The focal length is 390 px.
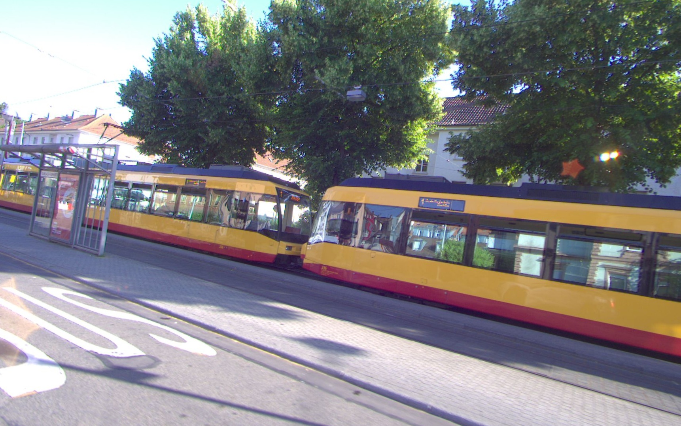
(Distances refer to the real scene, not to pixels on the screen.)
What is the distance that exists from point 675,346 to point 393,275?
19.9 ft

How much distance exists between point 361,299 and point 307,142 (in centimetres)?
1027

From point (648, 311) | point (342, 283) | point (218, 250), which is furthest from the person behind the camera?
point (218, 250)

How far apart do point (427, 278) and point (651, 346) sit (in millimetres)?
4751

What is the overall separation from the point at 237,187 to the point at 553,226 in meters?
10.3

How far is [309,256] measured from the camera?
1251cm

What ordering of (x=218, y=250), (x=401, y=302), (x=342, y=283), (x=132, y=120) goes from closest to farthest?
(x=401, y=302)
(x=342, y=283)
(x=218, y=250)
(x=132, y=120)

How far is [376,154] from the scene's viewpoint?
18.4 m

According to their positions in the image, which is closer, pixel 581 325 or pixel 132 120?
pixel 581 325

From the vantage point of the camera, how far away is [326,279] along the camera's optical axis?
1355 centimetres

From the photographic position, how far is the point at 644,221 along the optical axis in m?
7.73

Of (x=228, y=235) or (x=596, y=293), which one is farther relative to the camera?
(x=228, y=235)

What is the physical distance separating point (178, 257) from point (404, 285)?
7.65 metres

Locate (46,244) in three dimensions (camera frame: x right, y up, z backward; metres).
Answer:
(-8.13, -0.85, -11.14)

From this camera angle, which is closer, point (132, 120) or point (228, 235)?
point (228, 235)

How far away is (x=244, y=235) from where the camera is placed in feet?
45.3

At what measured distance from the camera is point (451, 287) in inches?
378

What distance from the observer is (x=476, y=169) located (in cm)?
1716

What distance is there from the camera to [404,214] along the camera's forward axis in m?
13.1

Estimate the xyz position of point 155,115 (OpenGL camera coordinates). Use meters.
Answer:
(-10.65, 5.40, -23.23)

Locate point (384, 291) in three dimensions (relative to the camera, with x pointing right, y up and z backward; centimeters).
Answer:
(124, -213, -1090)

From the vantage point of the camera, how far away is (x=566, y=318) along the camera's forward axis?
26.8ft

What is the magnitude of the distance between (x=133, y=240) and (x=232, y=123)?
8.91 m
